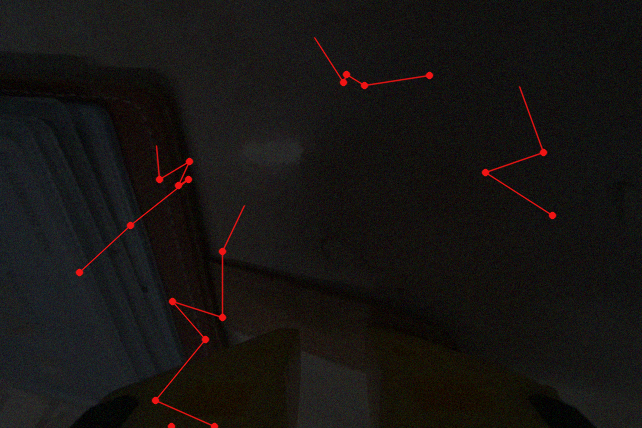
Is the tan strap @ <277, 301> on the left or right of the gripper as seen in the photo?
Left.
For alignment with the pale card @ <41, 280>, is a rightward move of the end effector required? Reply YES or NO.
NO.
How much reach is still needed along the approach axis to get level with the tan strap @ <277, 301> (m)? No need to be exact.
Approx. 0.01 m.
